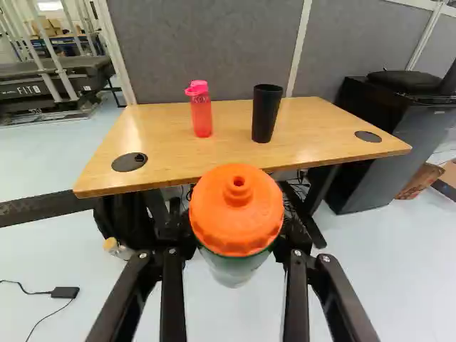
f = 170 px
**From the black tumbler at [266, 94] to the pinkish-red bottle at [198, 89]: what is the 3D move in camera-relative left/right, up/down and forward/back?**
Left: 7.9 in, up: 1.1 in and forward: 1.1 in.

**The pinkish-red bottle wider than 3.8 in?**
No.

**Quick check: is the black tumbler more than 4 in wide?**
No.

